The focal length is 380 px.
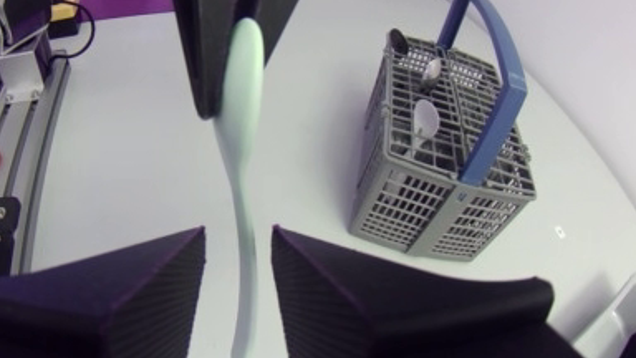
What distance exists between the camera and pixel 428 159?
296mm

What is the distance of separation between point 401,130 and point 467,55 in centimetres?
20.0

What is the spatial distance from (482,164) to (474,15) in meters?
0.736

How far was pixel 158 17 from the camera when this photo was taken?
0.587 meters

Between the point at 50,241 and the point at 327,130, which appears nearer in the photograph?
the point at 50,241

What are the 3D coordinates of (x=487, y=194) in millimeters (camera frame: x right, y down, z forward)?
(141, 16, 290)

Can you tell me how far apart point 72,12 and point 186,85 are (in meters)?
0.269

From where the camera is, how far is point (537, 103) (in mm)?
635

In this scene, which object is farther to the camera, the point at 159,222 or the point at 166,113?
the point at 166,113

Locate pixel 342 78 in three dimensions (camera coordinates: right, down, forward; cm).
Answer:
(3.8, -14.8, 55.0)

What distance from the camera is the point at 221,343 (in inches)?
11.12

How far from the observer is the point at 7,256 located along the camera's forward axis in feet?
0.753

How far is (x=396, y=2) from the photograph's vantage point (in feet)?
2.644

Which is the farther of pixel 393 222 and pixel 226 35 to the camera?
pixel 393 222

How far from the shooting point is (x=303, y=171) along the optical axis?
420 mm

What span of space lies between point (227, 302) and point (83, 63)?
0.426 metres

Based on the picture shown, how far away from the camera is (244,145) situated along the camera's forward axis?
8.9 centimetres
